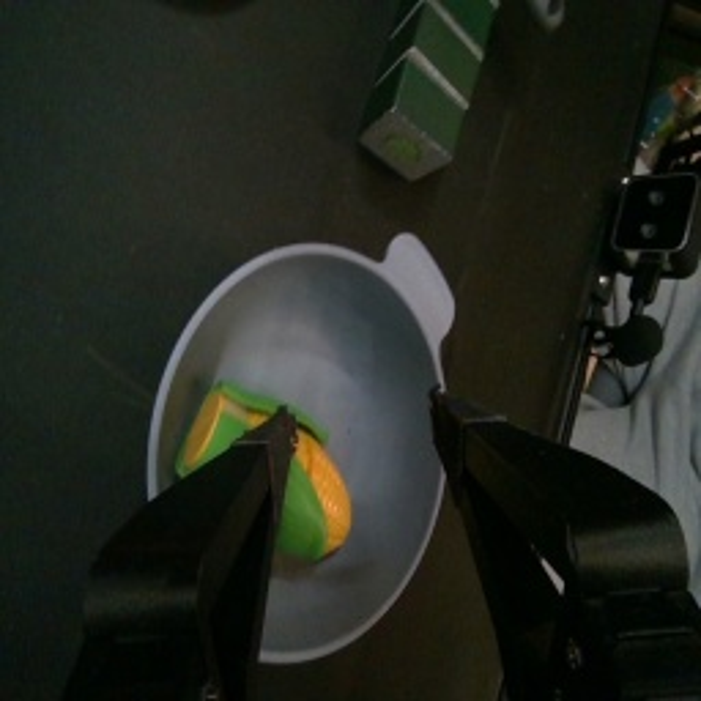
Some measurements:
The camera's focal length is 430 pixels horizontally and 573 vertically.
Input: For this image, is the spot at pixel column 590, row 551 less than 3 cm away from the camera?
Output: No
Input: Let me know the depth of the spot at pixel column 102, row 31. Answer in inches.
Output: ~7.1 in
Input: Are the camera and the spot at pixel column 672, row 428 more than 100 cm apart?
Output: No
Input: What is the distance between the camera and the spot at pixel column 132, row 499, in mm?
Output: ~189 mm
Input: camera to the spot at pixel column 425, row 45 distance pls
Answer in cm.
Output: ~20.2 cm
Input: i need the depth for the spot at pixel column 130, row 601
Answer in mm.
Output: ~69 mm
